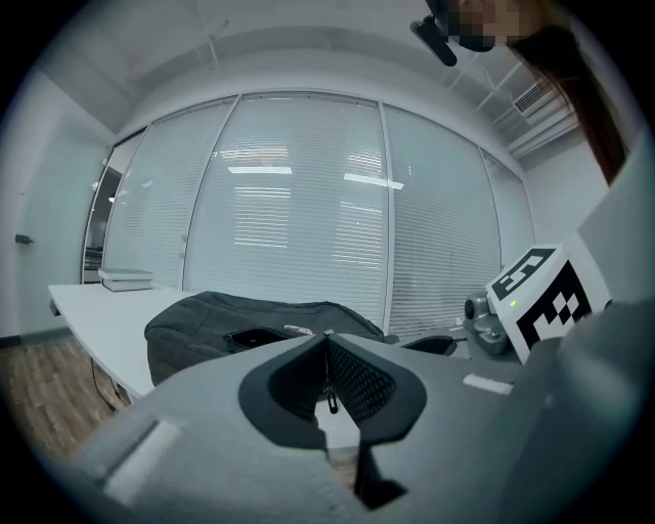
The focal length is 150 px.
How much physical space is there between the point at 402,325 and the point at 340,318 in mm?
563

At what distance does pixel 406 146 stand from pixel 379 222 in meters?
0.661

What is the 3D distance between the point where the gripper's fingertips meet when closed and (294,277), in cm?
65.0

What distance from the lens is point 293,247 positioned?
0.747 metres

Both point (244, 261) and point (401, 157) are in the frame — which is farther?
point (401, 157)

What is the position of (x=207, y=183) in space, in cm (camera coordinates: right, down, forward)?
(-72.2, -45.6, 72.8)

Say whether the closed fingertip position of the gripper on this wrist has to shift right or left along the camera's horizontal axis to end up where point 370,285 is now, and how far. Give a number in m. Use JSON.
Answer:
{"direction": "right", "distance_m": 0.213}

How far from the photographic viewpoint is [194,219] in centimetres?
70.4

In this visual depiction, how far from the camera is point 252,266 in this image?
0.721m

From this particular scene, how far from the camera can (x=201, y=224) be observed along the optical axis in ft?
2.320

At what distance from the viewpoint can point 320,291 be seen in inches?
29.22

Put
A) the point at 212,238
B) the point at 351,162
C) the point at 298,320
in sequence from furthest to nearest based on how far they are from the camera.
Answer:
the point at 351,162, the point at 212,238, the point at 298,320

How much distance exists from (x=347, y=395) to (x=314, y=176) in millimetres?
901

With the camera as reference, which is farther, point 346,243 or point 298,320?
point 346,243

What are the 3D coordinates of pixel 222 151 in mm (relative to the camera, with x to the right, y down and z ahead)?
(-673, -691, 752)

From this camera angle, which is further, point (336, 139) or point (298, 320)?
point (336, 139)

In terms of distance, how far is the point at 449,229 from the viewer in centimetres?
85.3

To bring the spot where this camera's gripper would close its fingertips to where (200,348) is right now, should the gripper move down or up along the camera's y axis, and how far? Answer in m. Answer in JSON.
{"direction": "down", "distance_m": 0.063}

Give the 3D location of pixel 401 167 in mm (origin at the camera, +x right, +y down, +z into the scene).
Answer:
(474, -594, 847)

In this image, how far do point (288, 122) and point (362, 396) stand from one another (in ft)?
4.174

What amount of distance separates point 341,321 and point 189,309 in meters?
0.345

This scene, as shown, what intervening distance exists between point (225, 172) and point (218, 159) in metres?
0.141

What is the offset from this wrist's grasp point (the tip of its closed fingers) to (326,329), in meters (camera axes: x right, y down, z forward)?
(-0.010, 0.125, 0.266)

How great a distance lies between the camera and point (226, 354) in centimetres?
17.5

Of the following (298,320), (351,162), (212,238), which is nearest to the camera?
(298,320)

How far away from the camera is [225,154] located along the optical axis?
2.472 feet

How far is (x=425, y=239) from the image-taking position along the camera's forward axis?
82.2 centimetres
